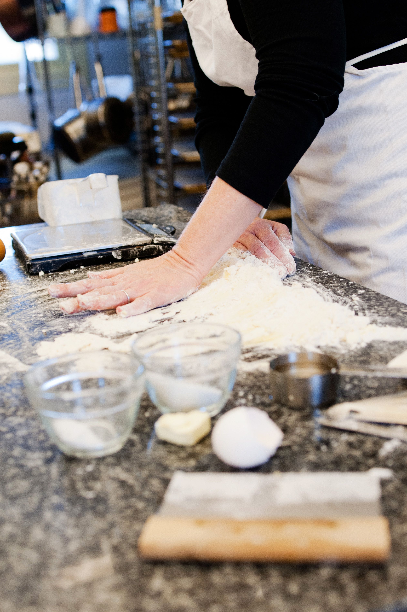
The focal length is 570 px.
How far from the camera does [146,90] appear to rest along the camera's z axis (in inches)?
124

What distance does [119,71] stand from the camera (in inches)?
179

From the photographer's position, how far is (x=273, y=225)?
1093 mm

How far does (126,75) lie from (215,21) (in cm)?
379

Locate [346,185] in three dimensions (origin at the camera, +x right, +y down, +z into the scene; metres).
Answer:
(0.27, -0.23, 1.08)

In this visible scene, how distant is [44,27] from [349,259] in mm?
3252

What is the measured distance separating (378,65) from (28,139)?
2.92 m

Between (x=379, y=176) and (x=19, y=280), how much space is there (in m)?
0.69

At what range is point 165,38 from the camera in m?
2.86

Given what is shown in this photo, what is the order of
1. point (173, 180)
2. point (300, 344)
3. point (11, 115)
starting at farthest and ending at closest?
point (11, 115) → point (173, 180) → point (300, 344)

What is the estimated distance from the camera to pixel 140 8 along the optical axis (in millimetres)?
2992

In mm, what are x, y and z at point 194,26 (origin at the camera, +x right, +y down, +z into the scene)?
(-17, -553, 1132)

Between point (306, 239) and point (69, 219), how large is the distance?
0.52m

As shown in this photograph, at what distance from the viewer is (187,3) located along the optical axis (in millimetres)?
1135

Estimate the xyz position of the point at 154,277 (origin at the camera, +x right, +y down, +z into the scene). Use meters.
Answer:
(-0.08, -0.04, 0.88)

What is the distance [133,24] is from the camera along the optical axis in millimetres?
3252

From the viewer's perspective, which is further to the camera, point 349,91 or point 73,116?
point 73,116

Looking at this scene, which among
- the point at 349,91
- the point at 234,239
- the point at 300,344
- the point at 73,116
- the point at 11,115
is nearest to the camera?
the point at 300,344

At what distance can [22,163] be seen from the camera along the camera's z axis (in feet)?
8.76

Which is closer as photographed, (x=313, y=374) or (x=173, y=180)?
(x=313, y=374)

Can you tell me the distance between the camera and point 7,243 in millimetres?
1333

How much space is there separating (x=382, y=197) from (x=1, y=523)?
850 millimetres

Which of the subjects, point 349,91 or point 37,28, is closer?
point 349,91
